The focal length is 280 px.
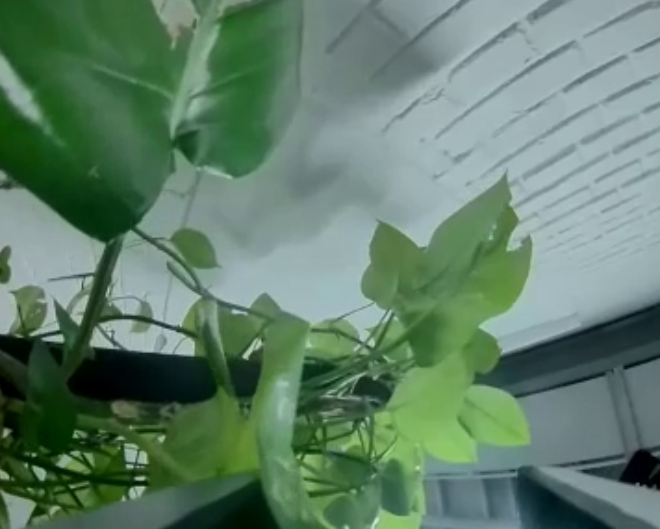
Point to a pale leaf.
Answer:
[291, 496]

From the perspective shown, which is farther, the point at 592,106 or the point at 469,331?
the point at 592,106

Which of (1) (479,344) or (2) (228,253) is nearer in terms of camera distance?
(1) (479,344)

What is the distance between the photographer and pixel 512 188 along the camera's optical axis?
496mm

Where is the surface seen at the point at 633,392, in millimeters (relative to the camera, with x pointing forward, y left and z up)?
(930, -1803, -676)

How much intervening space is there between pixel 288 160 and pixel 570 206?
61.4cm

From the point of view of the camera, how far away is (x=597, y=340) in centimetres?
145.4

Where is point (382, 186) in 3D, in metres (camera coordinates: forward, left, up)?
(0.513, -0.091, 0.143)

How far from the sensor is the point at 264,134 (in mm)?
164

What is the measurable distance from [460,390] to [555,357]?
7.566ft

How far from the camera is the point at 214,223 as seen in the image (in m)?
0.565

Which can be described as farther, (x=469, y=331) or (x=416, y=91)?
(x=416, y=91)

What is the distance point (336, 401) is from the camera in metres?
0.384

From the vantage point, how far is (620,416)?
3.069 feet

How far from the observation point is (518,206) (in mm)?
538

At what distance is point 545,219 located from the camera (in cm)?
56.5

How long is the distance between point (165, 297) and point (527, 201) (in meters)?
0.949

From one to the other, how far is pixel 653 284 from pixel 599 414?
0.912 meters
